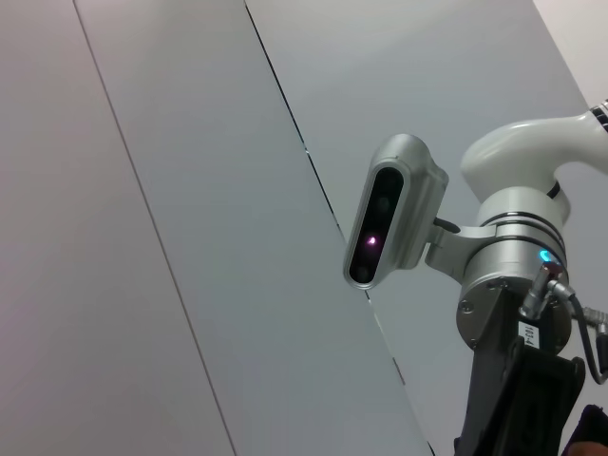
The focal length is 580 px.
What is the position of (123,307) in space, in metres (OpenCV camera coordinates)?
(-0.171, 0.076, 0.573)

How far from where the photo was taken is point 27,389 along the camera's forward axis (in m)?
0.46

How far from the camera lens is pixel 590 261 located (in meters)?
0.82

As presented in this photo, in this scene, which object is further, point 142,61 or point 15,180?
point 142,61

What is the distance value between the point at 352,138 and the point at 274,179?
164 millimetres

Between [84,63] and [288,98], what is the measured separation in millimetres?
415

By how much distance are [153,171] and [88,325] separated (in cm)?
22.8

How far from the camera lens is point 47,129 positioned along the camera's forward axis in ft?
1.96

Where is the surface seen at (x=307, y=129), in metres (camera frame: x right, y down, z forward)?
(0.017, -0.176, 1.008)

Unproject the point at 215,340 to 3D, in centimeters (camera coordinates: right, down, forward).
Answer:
(-9.3, 12.5, 65.6)

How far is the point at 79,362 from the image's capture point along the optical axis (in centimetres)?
51.0

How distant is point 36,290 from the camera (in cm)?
50.7

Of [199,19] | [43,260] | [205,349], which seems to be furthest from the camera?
[199,19]

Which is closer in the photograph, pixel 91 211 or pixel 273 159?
pixel 91 211

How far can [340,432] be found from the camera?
77.7 cm

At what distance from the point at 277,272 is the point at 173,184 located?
0.20 m

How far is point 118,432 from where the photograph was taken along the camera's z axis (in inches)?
20.10

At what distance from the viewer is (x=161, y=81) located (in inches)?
30.69

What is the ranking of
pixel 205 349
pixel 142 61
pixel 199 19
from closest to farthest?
pixel 205 349
pixel 142 61
pixel 199 19

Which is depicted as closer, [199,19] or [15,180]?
[15,180]

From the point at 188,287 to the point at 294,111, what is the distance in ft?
1.53

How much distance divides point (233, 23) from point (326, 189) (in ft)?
1.07

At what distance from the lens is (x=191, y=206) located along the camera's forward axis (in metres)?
0.72
